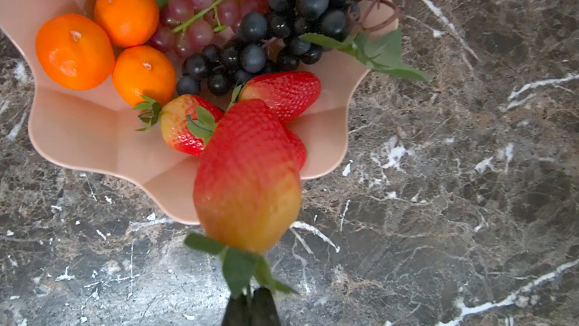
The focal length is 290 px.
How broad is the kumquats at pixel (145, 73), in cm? 4.2cm
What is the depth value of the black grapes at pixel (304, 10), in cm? 16.7cm from the camera.
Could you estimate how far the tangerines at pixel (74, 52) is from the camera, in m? 0.176m or so.
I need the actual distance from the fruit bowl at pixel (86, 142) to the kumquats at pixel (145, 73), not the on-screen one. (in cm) My estimate is 5.6cm.
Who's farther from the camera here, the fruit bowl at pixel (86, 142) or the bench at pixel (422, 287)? The bench, I'd say.
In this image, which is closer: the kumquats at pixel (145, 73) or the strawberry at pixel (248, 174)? The strawberry is the nearer one.
